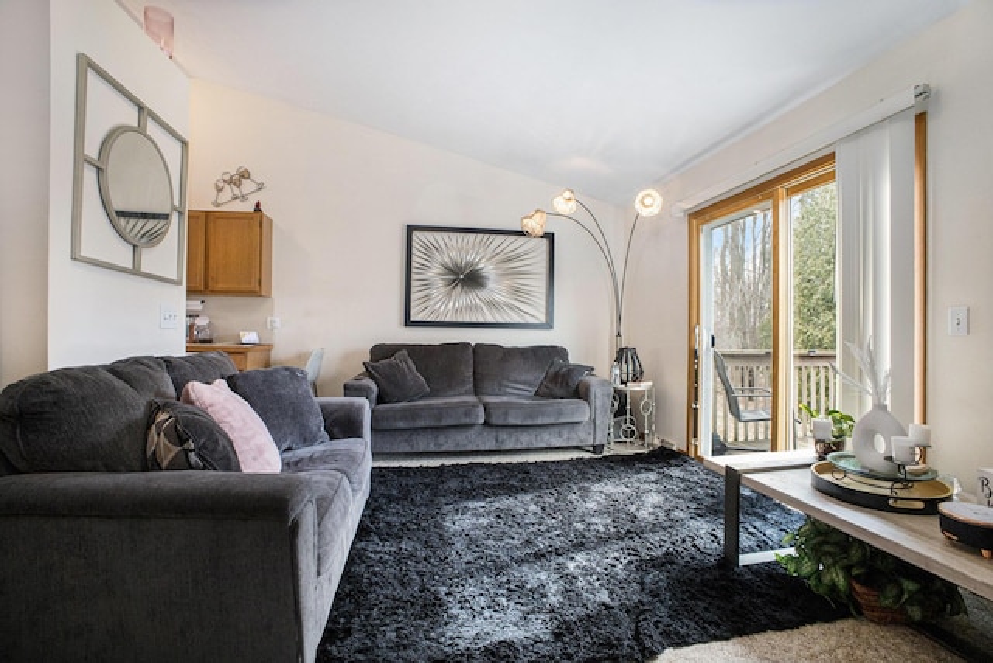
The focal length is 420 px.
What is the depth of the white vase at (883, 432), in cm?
149.6
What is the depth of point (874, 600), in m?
1.402
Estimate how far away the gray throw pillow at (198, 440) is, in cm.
122.7
